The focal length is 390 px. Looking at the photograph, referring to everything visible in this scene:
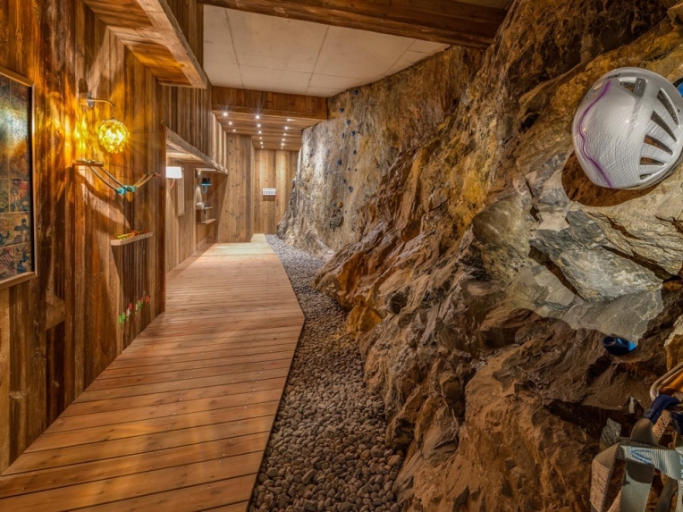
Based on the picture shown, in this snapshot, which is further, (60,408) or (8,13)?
(60,408)

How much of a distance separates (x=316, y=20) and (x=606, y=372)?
379cm

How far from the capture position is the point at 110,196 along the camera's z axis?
132 inches

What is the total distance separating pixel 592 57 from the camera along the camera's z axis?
236cm

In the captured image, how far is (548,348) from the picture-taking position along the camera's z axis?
1.75m

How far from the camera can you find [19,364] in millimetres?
2287

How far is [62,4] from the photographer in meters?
2.50

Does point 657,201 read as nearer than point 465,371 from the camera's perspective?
Yes

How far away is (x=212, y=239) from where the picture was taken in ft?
40.0

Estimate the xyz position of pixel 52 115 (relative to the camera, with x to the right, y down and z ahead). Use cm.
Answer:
(-168, -83, 250)

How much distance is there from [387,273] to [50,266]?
2.96m

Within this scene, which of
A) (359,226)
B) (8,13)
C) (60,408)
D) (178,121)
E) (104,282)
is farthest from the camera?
(359,226)

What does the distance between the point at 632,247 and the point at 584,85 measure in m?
1.09

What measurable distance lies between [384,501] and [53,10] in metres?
3.35

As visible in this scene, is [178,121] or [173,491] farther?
[178,121]

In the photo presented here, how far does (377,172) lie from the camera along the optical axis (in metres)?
7.41

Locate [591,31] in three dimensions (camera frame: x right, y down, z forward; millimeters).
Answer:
(1672, -1499, 2408)

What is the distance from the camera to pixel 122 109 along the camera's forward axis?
11.5 feet

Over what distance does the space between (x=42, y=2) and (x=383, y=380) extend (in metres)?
3.21

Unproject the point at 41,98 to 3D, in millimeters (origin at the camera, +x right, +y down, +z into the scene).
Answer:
(-1648, -878, 2375)

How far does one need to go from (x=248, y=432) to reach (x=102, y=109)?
2.58 meters

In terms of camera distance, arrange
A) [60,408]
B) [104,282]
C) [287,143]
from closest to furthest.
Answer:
1. [60,408]
2. [104,282]
3. [287,143]

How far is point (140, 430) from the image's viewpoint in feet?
8.69
